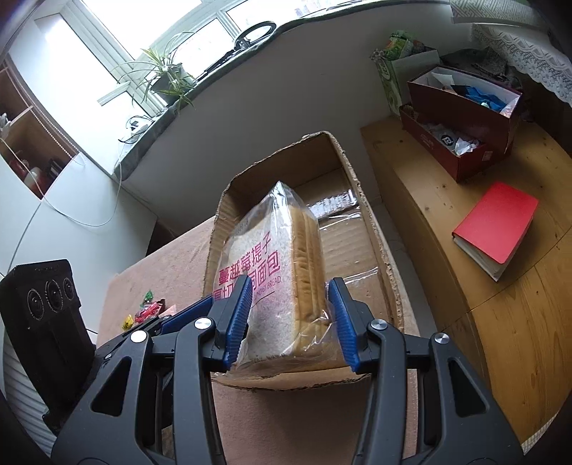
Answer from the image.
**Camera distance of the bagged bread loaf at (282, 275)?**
10.9 cm

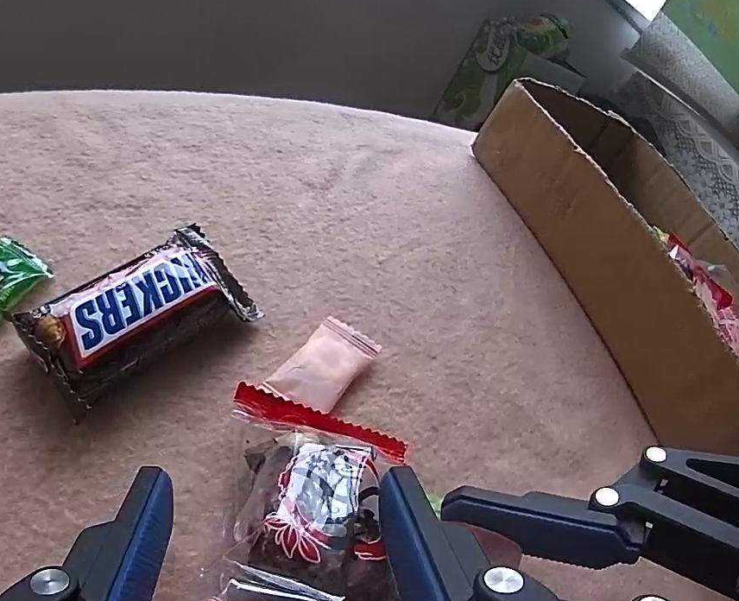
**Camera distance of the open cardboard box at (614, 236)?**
25.3 cm

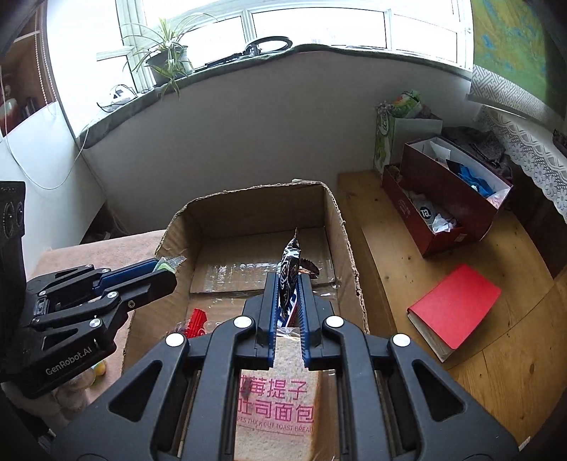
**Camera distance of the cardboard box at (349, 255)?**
15.2 cm

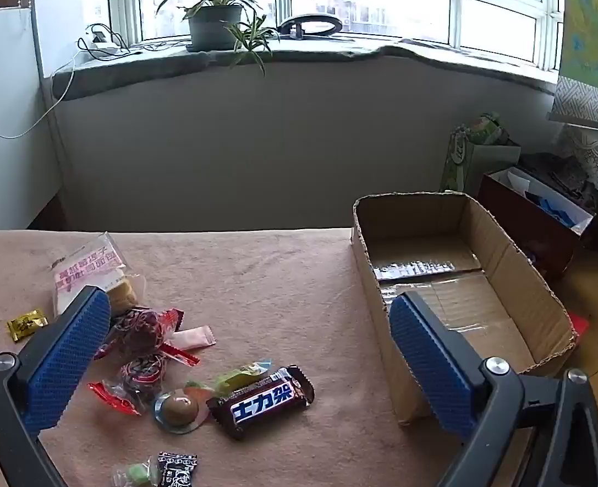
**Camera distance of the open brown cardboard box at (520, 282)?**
30.6 cm

